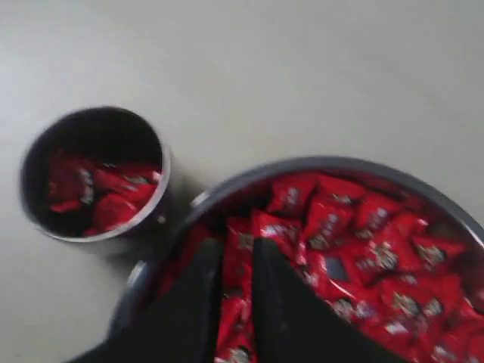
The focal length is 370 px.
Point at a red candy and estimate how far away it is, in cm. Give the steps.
Location: (291, 189)
Endpoints: (288, 215), (295, 175)
Size in pixels = √((295 - 288)² + (215 - 175)²) = 41 px
True size ≈ 2.6 cm
Distance from the camera = focal length · true size / size in pixels = 370 · 2.6 / 41 = 23.5 cm
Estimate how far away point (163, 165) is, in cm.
17.0
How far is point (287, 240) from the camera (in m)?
0.223
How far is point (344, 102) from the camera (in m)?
0.276
